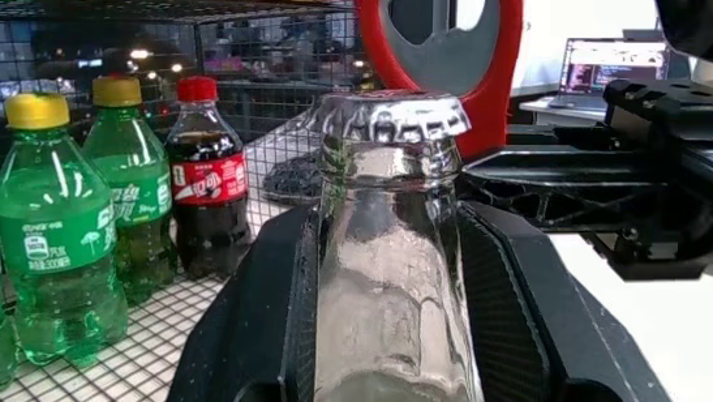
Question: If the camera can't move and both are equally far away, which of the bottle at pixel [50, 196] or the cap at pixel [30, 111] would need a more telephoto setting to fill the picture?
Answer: the cap

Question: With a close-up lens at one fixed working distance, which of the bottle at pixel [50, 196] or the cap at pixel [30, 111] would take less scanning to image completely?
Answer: the cap

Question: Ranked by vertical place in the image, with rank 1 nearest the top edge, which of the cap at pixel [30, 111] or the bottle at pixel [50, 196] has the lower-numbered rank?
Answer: the cap

